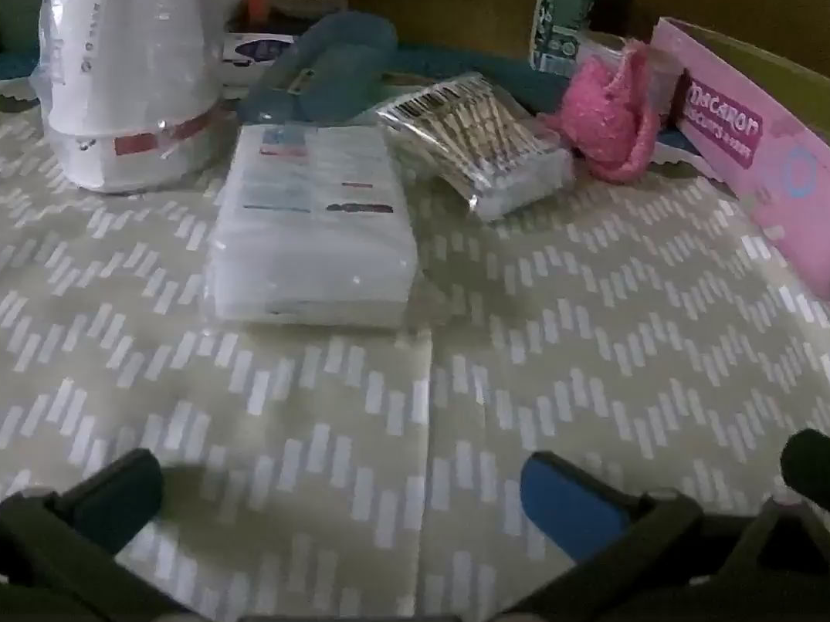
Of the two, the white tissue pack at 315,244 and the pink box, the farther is the pink box.
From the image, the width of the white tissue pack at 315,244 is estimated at 2.4 in.
